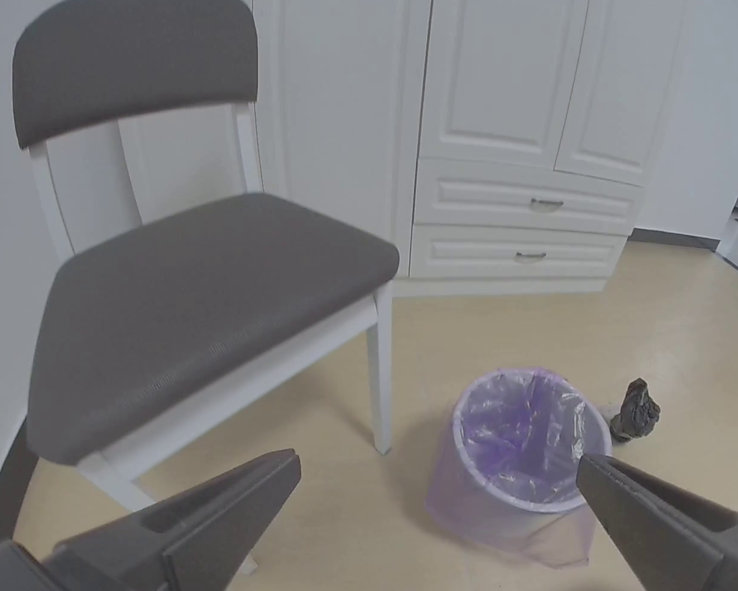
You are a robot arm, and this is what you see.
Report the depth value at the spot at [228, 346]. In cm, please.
It's about 23.2 cm away.
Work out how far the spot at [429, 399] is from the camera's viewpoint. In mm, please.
Somewhere near 691 mm.
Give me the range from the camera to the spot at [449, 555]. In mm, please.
411 mm, roughly.
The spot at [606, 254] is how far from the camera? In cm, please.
Somewhere near 90.8 cm.
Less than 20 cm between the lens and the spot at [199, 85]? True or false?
false
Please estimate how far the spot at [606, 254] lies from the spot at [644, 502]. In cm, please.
approx 118.4 cm
